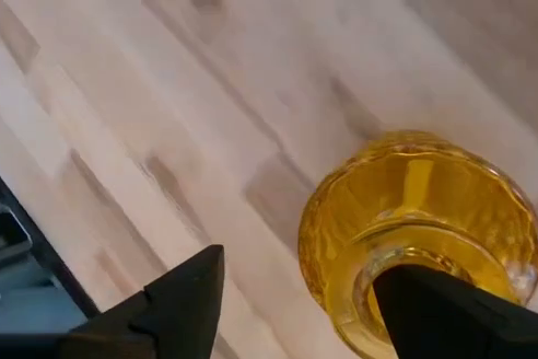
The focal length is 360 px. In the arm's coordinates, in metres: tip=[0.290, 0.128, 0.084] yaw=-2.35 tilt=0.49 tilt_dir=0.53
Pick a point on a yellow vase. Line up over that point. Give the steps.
Yellow vase: at (418, 204)
Spot straight below the gripper: (311, 250)
Gap right in the image: about 0.029 m
Gap up in the image: about 0.017 m
Image right, in the arm's axes = (cos(yaw), sin(yaw)) = (cos(-2.35), sin(-2.35)) = (-0.703, -0.711)
Image up, in the arm's axes = (-sin(yaw), cos(yaw)) = (0.711, -0.703)
Move = gap right * image right + gap up * image up = 0.029 * (-0.703, -0.711) + 0.017 * (0.711, -0.703) = (-0.008, -0.033) m
New position = tip + move = (0.290, 0.128) + (-0.008, -0.033) = (0.282, 0.095) m
Distance to move = sqrt((-0.008)^2 + (-0.033)^2) = 0.034 m
Lined up before moving (within 0.02 m)? 0.034 >= 0.02, so no
